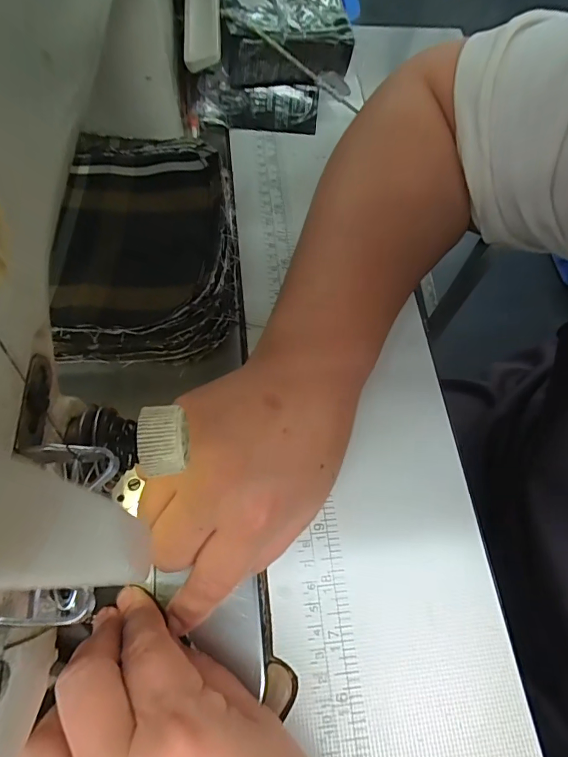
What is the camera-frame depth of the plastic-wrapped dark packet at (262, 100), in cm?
34.2
